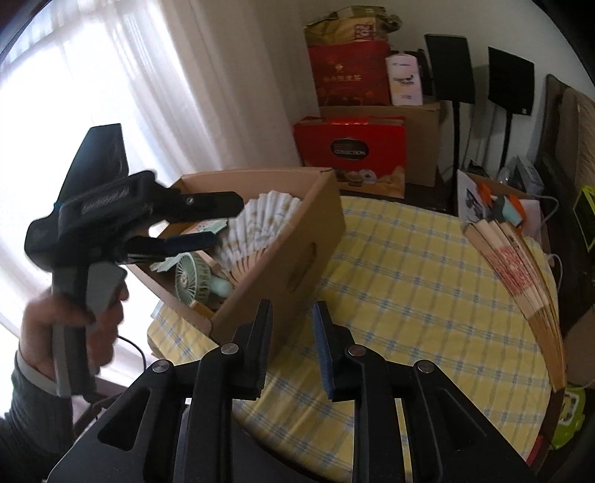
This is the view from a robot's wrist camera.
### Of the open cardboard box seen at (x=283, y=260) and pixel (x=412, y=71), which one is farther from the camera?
pixel (x=412, y=71)

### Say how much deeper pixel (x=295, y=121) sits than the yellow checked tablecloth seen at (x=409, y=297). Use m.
0.387 metres

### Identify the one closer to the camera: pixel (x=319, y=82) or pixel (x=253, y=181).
pixel (x=253, y=181)

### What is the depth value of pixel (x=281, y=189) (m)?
0.345 metres

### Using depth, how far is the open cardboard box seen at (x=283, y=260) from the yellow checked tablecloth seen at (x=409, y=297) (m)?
0.166 metres

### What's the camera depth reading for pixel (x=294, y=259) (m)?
0.239 metres

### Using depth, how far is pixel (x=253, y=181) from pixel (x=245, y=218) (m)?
0.063 metres

